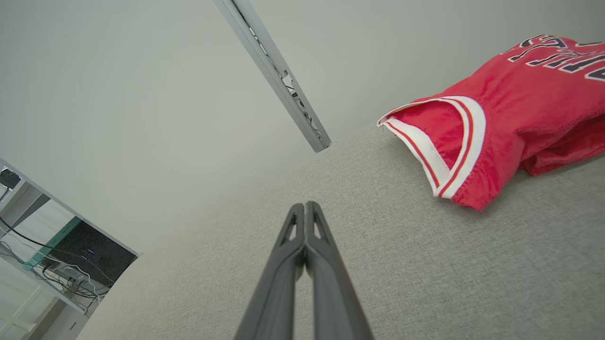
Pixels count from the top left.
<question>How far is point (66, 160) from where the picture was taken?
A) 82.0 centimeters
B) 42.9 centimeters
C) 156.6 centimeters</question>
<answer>A)</answer>
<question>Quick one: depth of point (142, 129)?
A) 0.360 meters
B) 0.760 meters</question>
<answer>B)</answer>
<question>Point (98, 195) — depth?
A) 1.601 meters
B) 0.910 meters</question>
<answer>B)</answer>
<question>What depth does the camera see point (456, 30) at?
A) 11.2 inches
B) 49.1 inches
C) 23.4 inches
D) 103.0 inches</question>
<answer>C)</answer>
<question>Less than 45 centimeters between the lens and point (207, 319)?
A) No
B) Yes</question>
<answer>B)</answer>
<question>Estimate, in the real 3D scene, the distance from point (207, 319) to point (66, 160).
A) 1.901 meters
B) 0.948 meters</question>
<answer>B)</answer>
